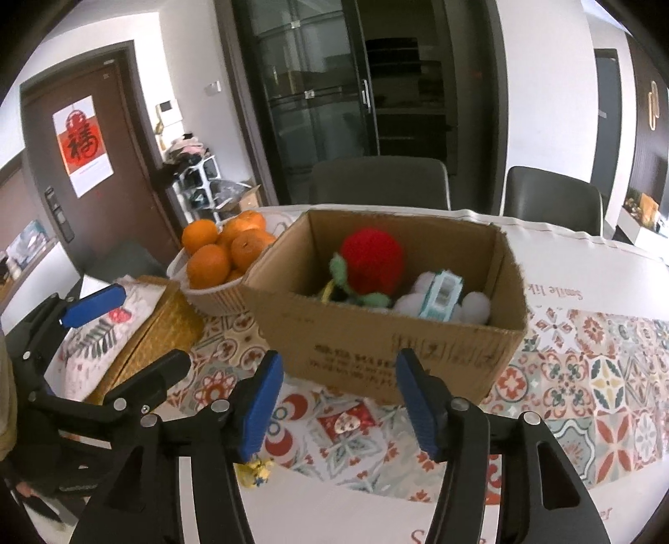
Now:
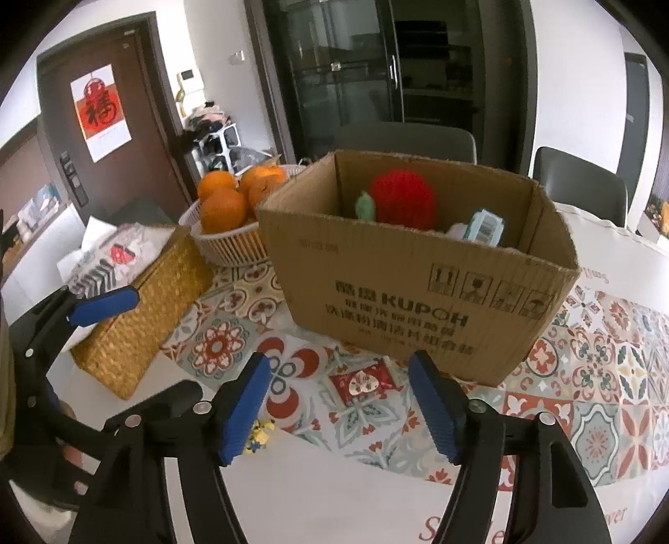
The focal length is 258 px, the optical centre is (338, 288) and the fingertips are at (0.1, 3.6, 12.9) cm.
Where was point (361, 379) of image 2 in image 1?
[345, 419]
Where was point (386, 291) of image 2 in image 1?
[358, 352]
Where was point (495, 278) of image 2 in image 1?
[448, 343]
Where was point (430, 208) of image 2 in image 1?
[398, 263]
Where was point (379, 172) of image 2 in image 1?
[350, 229]
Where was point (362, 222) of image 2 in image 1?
[332, 303]
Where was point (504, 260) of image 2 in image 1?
[453, 330]
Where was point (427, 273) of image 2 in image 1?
[390, 340]
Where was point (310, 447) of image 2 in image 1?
[305, 479]
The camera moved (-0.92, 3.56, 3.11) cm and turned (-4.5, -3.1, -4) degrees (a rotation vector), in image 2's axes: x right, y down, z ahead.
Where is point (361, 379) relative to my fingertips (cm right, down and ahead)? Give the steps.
Same point in image 1: (345, 419)
Lens distortion: too large to triangulate
Depth ≈ 22.0 cm
Right of the camera ≈ 2.1 cm
Down from the camera ≈ 8.2 cm
Offset = (right, down, depth) - fingertips = (2.1, 8.2, 22.0) - (0.1, 3.6, 12.9) = (2.0, 4.6, 9.1) cm
Between the fingers? no
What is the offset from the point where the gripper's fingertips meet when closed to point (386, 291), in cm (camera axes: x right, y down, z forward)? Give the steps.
Same point in image 1: (358, 352)
Lens distortion: small
Without the rotation = (358, 352) rotated by (4.5, 3.1, 4) degrees = (368, 333)
Shift in y = 333 - 291 = 42 px
Pixels from centre = 333 - 288 = 45 px
Depth = (focal length * move down - pixels from centre * move ahead) / shift = (258 * 3.56 - 45 * 3.11) / 42 = (918.48 - 139.95) / 42 = 778.53 / 42 = 18.5 cm
Right of the camera = (x - centre x) * depth / focal length = (386 - 338) * 18.5 / 258 = 3.4 cm
Down from the camera = (y - centre y) * depth / focal length = (291 - 288) * 18.5 / 258 = 0.2 cm
Offset = (right, down, depth) - fingertips = (3.4, 0.2, 18.5) - (0.1, 3.6, 12.9) = (3.3, -3.4, 5.6) cm
Between the fingers? no
